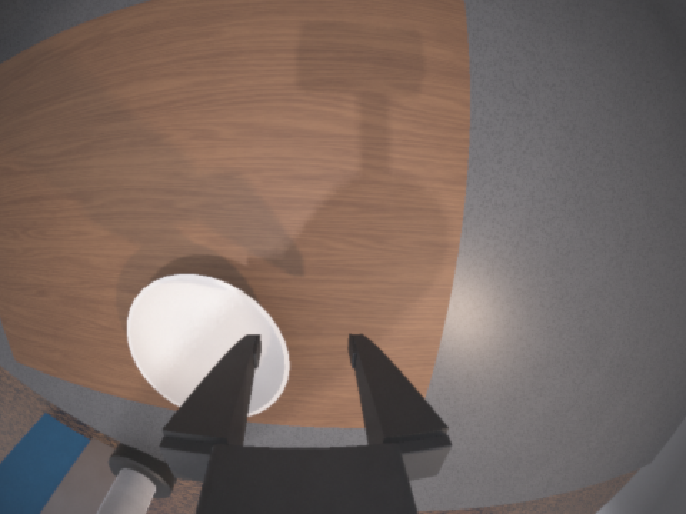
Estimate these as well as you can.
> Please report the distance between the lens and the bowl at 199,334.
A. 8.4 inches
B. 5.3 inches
A.
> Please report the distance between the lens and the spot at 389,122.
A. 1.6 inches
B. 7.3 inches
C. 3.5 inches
B.
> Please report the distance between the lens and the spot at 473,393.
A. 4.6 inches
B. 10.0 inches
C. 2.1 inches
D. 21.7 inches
B.
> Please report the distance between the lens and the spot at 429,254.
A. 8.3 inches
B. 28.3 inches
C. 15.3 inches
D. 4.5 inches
A.
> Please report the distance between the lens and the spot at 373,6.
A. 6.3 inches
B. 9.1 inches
A.
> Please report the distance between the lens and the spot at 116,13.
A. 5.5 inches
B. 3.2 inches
A.
